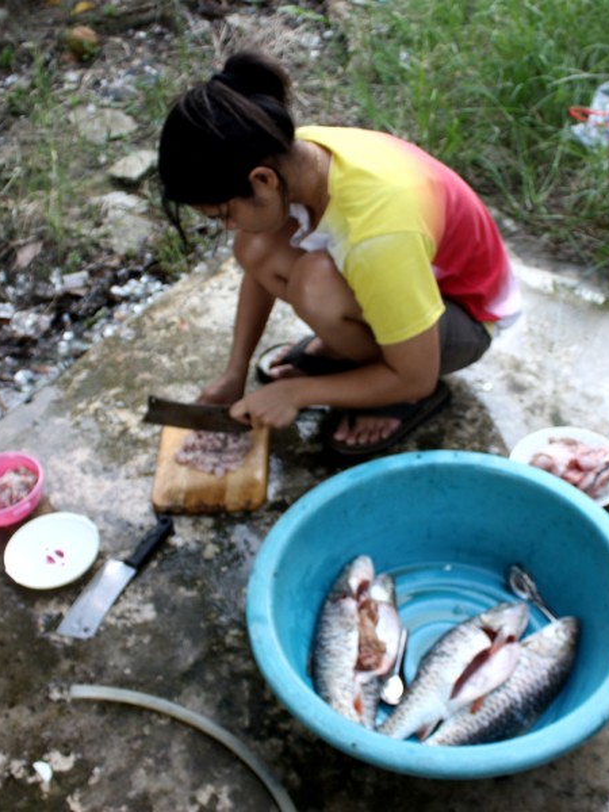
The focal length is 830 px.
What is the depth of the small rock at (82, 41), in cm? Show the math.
Edges: (82, 25), (82, 62)
True span across the view ≈ 21.0 cm
Span in pixels = 62 − 25 = 37 px
Distance from the camera = focal length × true span ÷ span in pixels = 830 × 21.0 ÷ 37 = 471.1 cm
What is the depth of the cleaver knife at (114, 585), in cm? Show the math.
Edges: (162, 516), (69, 638)
True span across the view ≈ 37.1 cm
Span in pixels = √((162 − 69)² + (638 − 516)²) = 153 px
Distance from the camera = focal length × true span ÷ span in pixels = 830 × 37.1 ÷ 153 = 201.3 cm
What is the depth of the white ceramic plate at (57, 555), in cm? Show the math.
Edges: (3, 550), (99, 550)
True span across the view ≈ 24.4 cm
Span in pixels = 99 − 3 = 96 px
Distance from the camera = focal length × true span ÷ span in pixels = 830 × 24.4 ÷ 96 = 211.0 cm
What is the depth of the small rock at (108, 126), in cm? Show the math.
Edges: (70, 118), (137, 126)
True span across the view ≈ 34.0 cm
Span in pixels = √((137 − 70)² + (126 − 118)²) = 67 px
Distance from the camera = focal length × true span ÷ span in pixels = 830 × 34.0 ÷ 67 = 421.2 cm
